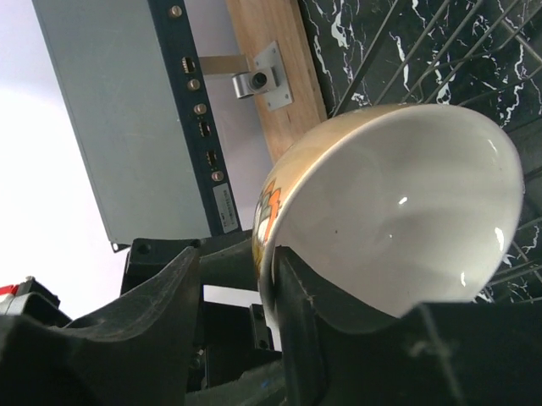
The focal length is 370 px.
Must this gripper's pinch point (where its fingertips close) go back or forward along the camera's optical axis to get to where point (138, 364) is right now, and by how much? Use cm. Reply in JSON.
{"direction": "back", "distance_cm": 8.6}

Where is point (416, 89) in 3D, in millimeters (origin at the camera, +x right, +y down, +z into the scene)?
(150, -119, 395)

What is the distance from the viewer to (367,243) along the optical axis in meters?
0.20

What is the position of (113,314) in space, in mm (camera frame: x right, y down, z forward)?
(-34, 24, 77)

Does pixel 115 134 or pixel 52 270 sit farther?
pixel 52 270

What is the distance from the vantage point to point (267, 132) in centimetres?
72.7

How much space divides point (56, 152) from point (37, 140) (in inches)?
1.39

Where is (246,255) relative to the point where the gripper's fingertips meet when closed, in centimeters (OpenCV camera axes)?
(0.5, 1.1, 6.4)

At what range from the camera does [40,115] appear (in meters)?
0.61

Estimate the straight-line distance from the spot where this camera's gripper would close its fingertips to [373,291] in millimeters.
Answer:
86

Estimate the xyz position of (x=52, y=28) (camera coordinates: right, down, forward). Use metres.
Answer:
(-0.298, -0.238, 0.475)

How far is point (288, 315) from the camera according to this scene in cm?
11.5

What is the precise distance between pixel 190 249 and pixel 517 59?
30.5 centimetres

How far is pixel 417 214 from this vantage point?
0.607 feet

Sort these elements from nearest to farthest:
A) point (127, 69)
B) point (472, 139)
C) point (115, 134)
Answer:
point (472, 139)
point (127, 69)
point (115, 134)

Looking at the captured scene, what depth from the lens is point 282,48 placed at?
1.876 ft

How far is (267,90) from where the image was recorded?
617 mm

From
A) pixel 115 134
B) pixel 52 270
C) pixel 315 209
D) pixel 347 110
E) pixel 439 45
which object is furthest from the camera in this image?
pixel 52 270

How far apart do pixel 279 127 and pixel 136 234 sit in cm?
32.6

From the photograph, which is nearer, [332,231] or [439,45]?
[332,231]

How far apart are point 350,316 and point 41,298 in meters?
0.17

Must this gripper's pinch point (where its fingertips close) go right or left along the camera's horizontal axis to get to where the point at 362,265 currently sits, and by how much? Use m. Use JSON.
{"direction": "right", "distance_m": 0.067}

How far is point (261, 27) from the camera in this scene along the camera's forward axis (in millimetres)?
608

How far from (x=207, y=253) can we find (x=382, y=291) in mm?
98

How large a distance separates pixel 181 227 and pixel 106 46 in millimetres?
220

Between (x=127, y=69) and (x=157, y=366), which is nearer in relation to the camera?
(x=157, y=366)

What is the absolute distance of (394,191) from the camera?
18.4 centimetres
